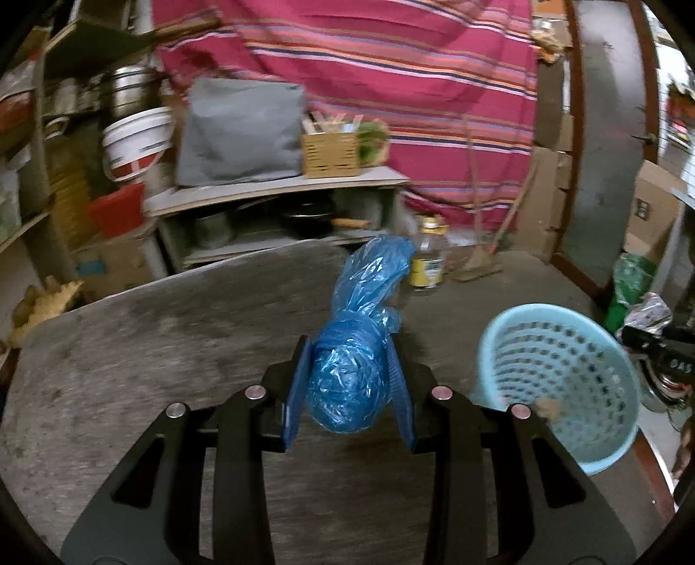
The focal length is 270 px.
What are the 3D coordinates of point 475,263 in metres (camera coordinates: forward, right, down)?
(1.269, 0.657, -0.073)

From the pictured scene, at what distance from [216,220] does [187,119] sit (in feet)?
1.24

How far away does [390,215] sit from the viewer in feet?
2.69

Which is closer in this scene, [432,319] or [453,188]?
[432,319]

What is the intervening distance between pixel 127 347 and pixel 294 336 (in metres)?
0.25

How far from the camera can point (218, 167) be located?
0.74 meters

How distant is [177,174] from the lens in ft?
2.58

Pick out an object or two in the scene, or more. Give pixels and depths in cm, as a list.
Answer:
- knotted blue plastic bag (352, 370): 10.9 cm
- grey stone-like tabletop (143, 348): 27.3 cm
- basket (560, 374): 31.0 cm
- brownish scrap (550, 409): 31.5 cm

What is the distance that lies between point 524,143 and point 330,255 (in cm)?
142.5

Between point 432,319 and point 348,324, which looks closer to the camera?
point 348,324

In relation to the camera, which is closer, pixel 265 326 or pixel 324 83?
pixel 265 326

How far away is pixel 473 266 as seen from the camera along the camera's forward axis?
1267 millimetres

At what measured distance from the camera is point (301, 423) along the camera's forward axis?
0.682 feet

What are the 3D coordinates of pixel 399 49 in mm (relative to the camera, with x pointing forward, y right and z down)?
(807, 218, -954)

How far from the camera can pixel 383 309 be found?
14.7 centimetres

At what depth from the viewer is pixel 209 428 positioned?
63 mm

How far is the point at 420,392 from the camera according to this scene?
0.246 feet

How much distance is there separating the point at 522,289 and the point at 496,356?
3.571 feet
